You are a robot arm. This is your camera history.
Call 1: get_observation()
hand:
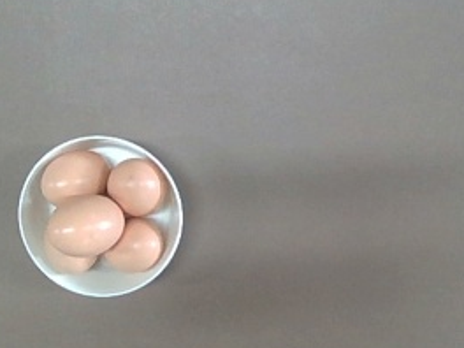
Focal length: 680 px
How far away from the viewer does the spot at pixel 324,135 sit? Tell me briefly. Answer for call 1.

Roughly 52.8 centimeters from the viewpoint.

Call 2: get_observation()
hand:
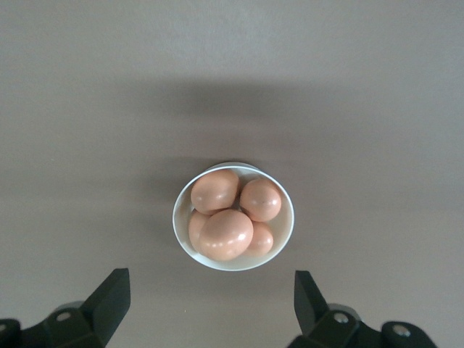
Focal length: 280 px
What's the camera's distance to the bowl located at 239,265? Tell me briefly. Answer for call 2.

The camera is 29.8 centimeters from the bowl located at 239,265.

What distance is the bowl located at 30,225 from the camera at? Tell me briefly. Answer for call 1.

The camera is 50.4 centimeters from the bowl located at 30,225.

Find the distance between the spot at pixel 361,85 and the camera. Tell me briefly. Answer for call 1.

It's 52.2 centimeters away.

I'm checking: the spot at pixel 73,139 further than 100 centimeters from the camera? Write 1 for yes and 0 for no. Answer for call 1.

0

